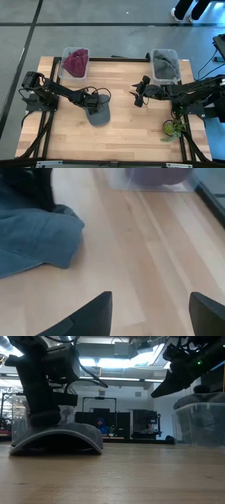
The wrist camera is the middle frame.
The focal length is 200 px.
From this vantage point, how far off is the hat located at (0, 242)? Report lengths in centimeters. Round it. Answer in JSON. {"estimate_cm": 25}
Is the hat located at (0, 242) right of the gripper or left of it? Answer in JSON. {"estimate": "left"}
